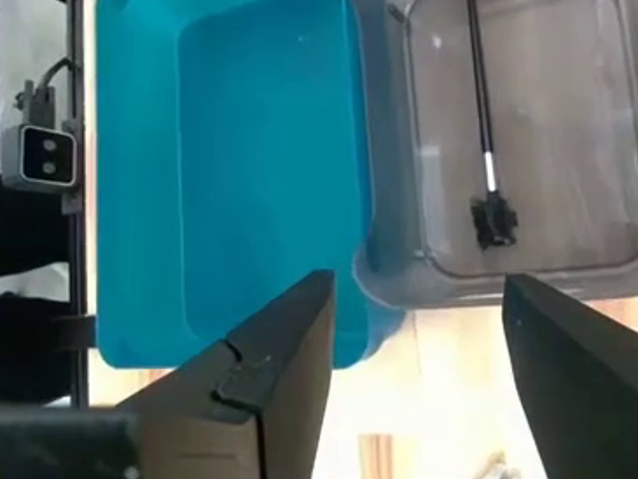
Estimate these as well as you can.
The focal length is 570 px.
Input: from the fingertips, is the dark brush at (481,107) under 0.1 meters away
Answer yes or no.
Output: No
